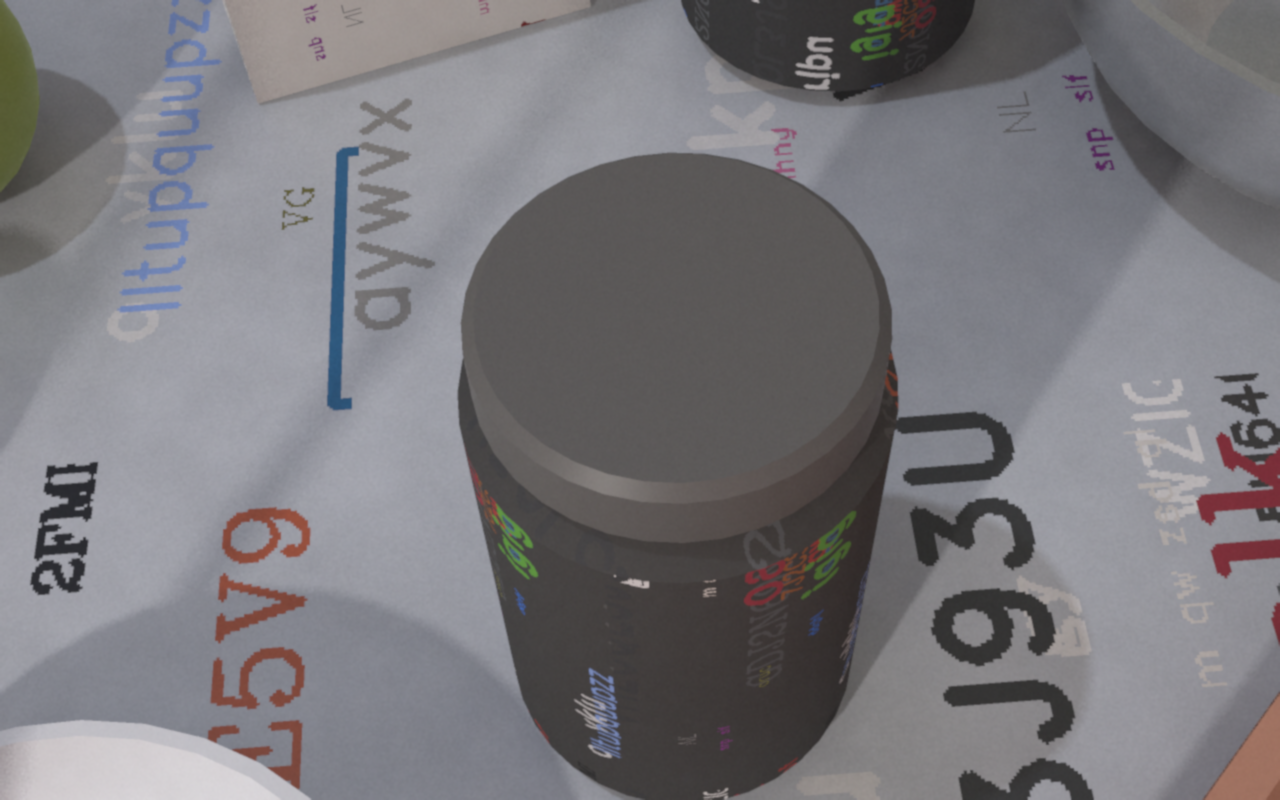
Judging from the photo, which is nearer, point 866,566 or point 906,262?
point 866,566

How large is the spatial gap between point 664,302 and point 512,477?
0.110ft

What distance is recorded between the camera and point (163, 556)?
0.349m

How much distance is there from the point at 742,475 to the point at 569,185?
5.6 cm

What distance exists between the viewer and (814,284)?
23.7 cm

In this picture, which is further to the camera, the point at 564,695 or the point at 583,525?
the point at 564,695

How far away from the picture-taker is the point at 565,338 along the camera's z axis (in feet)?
0.765

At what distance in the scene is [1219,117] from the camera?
1.091 ft

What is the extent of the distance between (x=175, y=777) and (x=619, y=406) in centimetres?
12.8

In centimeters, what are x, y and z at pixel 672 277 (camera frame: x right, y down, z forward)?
(0.5, -1.8, 23.8)

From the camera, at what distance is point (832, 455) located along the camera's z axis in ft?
0.742

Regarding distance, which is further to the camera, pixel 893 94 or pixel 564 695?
pixel 893 94

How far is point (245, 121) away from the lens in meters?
0.416

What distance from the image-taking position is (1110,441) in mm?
358

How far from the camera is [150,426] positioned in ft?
1.205

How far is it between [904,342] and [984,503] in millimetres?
44

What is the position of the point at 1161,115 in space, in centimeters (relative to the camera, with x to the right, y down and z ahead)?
(11.0, -6.0, 35.0)
